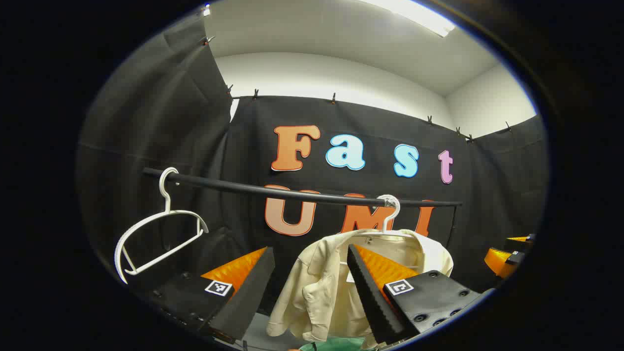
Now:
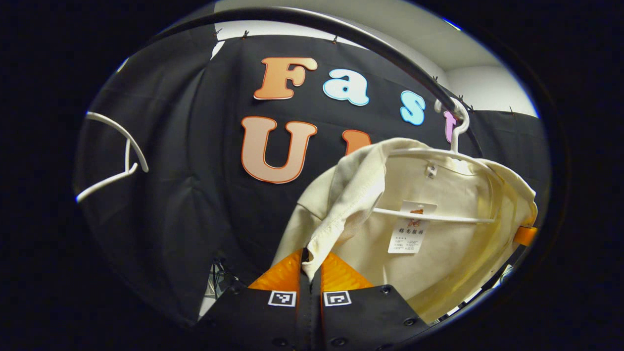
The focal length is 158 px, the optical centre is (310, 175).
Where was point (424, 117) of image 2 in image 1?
[418, 167]
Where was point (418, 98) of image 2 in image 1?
[411, 149]
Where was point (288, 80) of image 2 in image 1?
[297, 152]
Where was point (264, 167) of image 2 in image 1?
[282, 224]
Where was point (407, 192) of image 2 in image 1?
hidden
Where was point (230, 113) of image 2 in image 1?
[253, 177]
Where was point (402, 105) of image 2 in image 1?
[396, 161]
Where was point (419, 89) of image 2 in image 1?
[412, 138]
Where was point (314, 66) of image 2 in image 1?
[317, 134]
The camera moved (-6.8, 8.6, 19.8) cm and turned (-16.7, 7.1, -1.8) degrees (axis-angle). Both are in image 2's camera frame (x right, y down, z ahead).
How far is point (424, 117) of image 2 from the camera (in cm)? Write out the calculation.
Same point in image 1: (418, 167)
Lens distortion: too large to triangulate
Estimated depth ≈ 65.4 cm
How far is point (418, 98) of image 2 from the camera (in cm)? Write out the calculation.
Same point in image 1: (411, 149)
Lens distortion: too large to triangulate
Estimated depth ≈ 62.8 cm
